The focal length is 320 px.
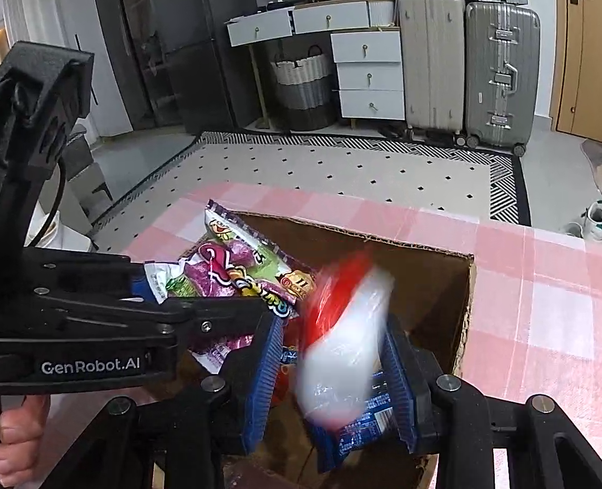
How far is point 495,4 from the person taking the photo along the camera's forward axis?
0.91m

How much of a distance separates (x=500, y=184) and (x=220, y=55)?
1676mm

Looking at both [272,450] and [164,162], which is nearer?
[272,450]

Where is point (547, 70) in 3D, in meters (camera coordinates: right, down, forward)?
(1.418, -1.037, 1.276)

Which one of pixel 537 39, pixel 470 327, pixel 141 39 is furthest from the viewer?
pixel 141 39

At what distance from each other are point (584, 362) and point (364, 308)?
24.4 centimetres

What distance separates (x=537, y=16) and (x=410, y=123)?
87.1cm

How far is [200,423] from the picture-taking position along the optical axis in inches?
2.52

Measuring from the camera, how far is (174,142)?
2.17 metres

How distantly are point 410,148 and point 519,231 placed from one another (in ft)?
4.12

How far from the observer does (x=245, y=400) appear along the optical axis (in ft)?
0.24

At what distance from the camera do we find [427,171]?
1.27 meters

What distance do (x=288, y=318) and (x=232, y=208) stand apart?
32.5 cm

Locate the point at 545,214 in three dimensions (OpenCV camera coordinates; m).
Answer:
(0.898, -0.111, 0.942)

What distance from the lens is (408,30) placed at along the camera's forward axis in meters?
1.18

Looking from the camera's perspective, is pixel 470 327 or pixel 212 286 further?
pixel 470 327

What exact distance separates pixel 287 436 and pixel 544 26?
213.8 cm

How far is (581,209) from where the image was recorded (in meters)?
0.93

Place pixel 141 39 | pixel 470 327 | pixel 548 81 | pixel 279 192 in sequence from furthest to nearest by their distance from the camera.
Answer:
pixel 141 39, pixel 548 81, pixel 279 192, pixel 470 327

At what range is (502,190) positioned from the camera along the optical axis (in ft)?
3.55

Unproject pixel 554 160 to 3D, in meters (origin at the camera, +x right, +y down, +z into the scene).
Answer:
(1.262, -0.431, 1.215)

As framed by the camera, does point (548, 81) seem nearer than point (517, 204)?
No

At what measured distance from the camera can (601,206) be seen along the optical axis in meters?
0.71
